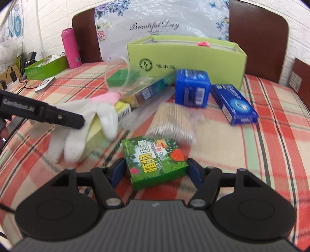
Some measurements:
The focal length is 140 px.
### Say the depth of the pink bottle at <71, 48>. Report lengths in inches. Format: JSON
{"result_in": 18.8}

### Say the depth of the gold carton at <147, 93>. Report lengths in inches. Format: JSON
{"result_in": 9.4}

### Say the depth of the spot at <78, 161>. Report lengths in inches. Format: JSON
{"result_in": 6.5}

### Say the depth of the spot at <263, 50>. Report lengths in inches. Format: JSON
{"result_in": 11.9}

